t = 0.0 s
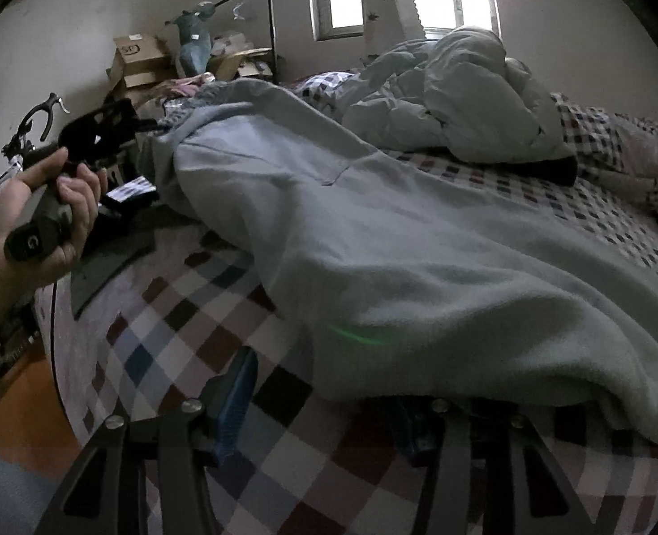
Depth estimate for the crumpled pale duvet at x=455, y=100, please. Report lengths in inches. 16.1 in
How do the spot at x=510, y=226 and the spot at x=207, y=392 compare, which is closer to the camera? The spot at x=207, y=392
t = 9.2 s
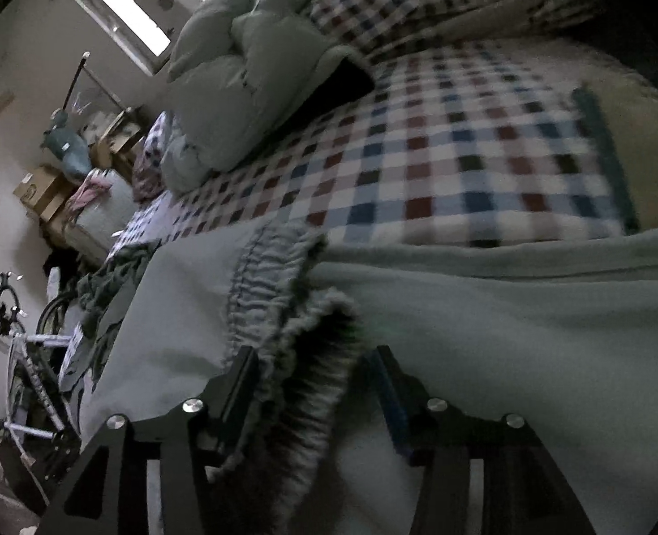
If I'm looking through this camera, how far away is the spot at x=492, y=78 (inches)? 10.5 in
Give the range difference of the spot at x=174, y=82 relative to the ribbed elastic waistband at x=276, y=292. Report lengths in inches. 7.6 in
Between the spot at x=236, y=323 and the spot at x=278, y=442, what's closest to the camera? The spot at x=278, y=442
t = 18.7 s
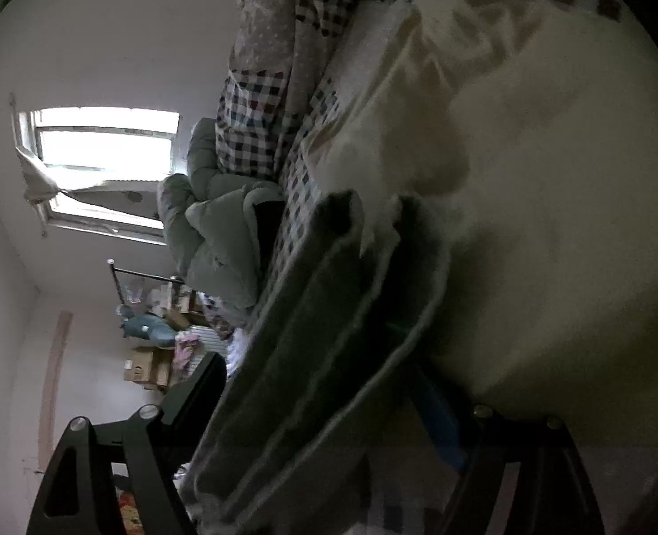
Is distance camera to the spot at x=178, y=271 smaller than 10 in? No
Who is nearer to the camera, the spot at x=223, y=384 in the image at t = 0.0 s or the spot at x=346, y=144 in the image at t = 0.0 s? The spot at x=223, y=384 in the image at t = 0.0 s
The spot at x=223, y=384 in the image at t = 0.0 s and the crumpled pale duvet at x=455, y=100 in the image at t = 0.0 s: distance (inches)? 21.9 in
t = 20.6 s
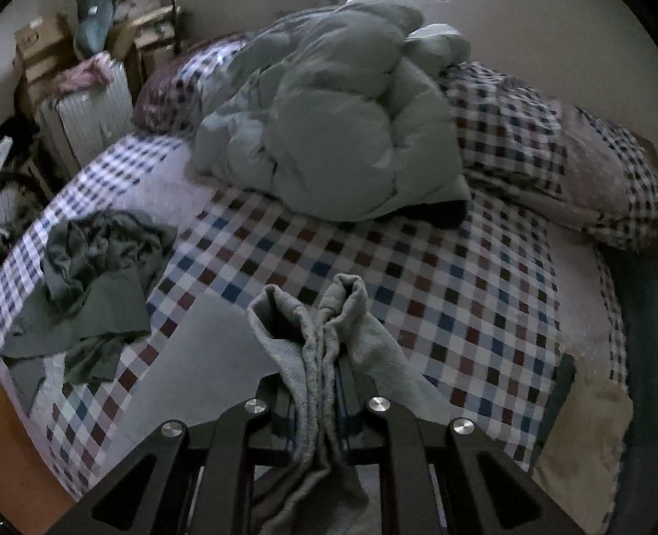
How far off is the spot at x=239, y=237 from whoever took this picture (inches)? 17.0 in
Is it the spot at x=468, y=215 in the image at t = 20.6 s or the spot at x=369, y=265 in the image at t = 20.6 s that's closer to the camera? The spot at x=369, y=265 in the image at t = 20.6 s
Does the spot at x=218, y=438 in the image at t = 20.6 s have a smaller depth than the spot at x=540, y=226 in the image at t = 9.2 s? Yes
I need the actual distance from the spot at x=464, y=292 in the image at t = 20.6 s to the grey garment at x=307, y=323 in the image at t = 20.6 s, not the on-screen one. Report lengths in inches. 14.4 in
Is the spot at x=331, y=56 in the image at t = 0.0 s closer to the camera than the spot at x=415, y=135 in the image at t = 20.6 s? No
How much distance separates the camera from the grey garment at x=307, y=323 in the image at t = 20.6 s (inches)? 4.2 in
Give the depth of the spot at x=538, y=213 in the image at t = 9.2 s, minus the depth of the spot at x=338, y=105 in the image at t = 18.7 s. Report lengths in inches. -10.7 in
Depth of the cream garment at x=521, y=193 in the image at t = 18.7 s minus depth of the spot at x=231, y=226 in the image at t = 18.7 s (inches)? -20.1 in
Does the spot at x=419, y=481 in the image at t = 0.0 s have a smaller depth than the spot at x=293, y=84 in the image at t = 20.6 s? Yes
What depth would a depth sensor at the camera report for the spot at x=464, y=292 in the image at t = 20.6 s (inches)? 15.7 in
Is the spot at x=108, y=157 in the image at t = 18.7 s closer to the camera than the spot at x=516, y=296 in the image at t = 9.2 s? No
